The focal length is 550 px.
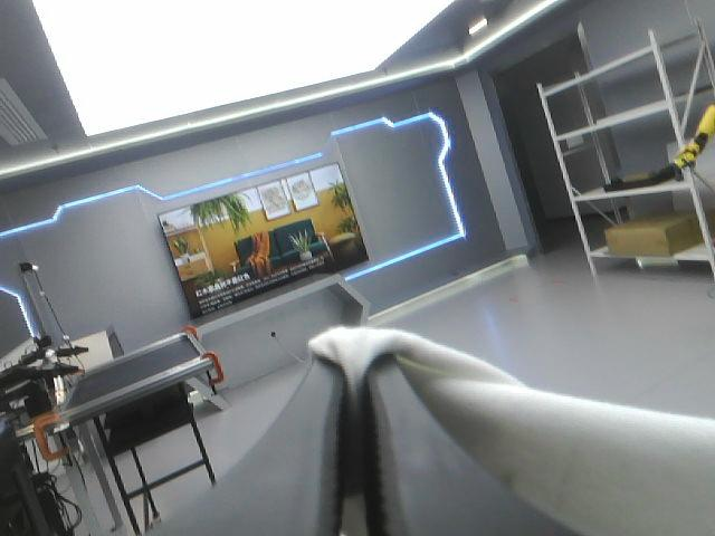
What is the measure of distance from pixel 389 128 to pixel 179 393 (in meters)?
3.985

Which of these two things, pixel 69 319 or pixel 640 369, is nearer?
pixel 640 369

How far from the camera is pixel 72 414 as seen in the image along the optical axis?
2122 millimetres

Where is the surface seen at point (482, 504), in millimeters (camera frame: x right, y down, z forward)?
(15, 30, 64)

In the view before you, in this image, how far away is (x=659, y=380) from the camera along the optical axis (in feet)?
9.585

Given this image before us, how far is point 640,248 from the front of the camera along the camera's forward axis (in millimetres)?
4411

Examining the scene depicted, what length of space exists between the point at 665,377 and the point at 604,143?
2.915m

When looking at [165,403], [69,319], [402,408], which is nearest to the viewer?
[402,408]

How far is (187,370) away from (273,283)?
285.8 centimetres

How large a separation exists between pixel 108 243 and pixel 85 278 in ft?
1.115

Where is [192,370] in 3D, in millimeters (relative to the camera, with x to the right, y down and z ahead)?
(-654, 530, 2266)

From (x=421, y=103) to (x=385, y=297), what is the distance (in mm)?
2157

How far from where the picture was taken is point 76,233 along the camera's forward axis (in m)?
4.669

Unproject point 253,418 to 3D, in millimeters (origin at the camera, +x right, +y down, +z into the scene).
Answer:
(-746, 1328, 4139)

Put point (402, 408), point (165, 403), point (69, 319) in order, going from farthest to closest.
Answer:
point (69, 319), point (165, 403), point (402, 408)

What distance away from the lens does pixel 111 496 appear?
119.73 inches

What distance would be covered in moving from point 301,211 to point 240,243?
660 mm

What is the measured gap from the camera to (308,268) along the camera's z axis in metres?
5.265

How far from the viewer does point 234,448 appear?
12.066 feet

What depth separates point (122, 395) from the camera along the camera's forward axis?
7.127 ft

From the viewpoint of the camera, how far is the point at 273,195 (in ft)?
17.209

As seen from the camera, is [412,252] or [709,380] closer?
[709,380]

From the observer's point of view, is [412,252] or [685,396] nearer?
[685,396]
